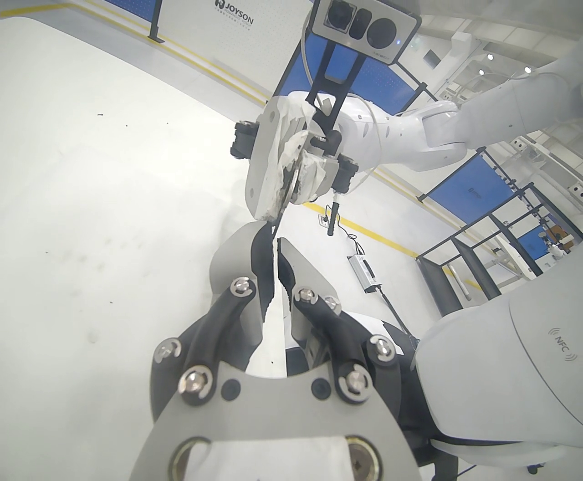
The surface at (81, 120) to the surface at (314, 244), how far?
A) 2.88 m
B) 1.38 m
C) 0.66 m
B
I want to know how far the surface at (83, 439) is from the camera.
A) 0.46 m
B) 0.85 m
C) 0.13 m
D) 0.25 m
C
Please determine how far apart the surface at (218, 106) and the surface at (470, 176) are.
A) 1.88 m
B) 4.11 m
B
